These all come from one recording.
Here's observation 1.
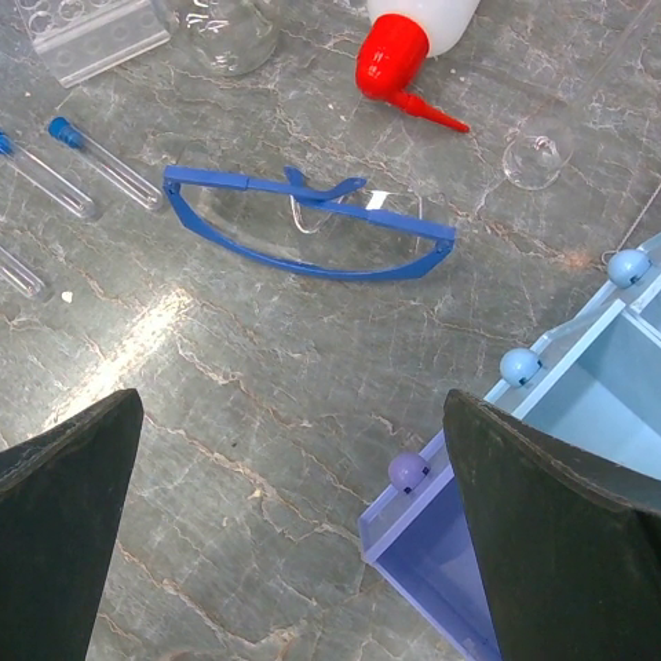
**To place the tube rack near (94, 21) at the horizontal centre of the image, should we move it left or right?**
right

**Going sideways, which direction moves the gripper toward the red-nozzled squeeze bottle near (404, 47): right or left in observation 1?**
right

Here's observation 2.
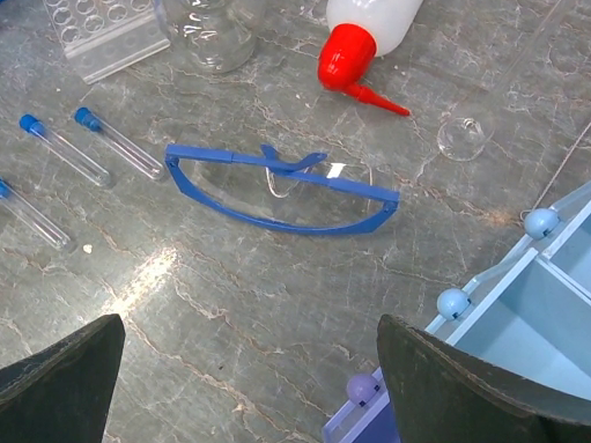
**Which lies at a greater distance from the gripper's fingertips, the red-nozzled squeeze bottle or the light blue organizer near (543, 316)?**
red-nozzled squeeze bottle

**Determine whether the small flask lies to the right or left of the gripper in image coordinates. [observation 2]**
left

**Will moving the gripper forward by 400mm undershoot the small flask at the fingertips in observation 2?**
no

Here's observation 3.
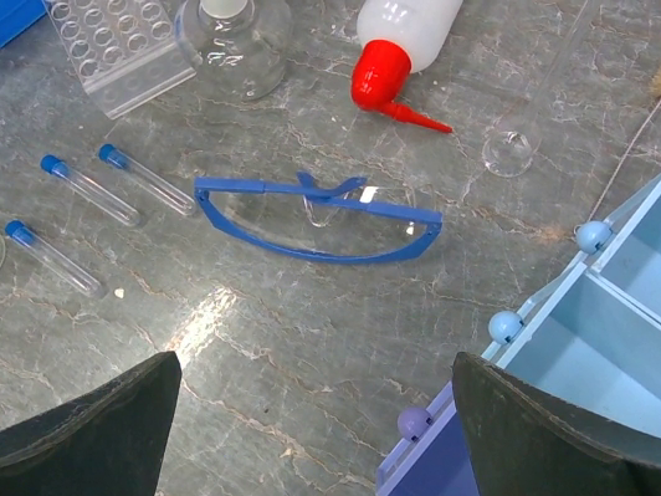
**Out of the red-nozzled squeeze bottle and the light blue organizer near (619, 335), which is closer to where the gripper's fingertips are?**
light blue organizer

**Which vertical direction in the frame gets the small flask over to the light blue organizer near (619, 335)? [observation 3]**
down

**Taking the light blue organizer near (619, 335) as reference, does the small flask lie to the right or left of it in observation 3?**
left

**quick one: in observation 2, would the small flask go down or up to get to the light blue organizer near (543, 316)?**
down

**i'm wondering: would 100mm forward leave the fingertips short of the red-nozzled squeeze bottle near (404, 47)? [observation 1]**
yes

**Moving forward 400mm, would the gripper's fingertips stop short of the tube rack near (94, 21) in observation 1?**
no

